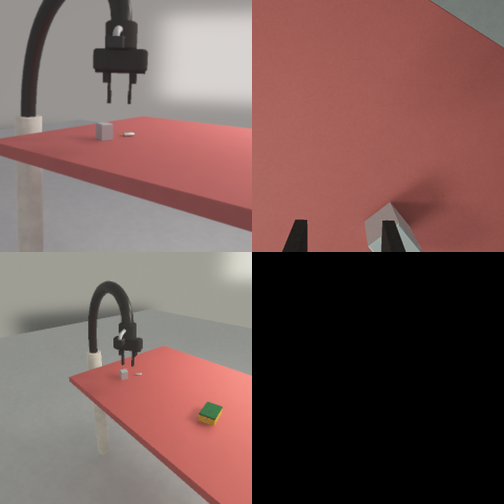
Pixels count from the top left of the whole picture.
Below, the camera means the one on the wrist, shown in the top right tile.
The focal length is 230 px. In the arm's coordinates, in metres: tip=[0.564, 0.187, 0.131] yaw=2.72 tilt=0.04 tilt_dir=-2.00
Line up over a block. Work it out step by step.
Block: at (376, 229)
Spot straight below the gripper: (345, 178)
Offset right in the picture ≈ 0.028 m
Offset up in the picture ≈ -0.037 m
Picture right, in the arm's axes = (cos(yaw), sin(yaw)) = (cos(2.72), sin(2.72)) = (-0.912, 0.409)
Picture up, in the arm's axes = (-sin(yaw), cos(yaw)) = (-0.409, -0.912)
Move = offset right * picture right + offset up * picture up = 0.028 * (-0.912, 0.409) + (-0.037) * (-0.409, -0.912) = (-0.010, 0.045) m
Target = tip + move = (0.564, 0.187) + (-0.010, 0.045) = (0.554, 0.232) m
Distance to move = sqrt((-0.010)^2 + 0.045^2) = 0.046 m
Lined up to begin with (within 0.02 m)? 0.046 >= 0.02, so no
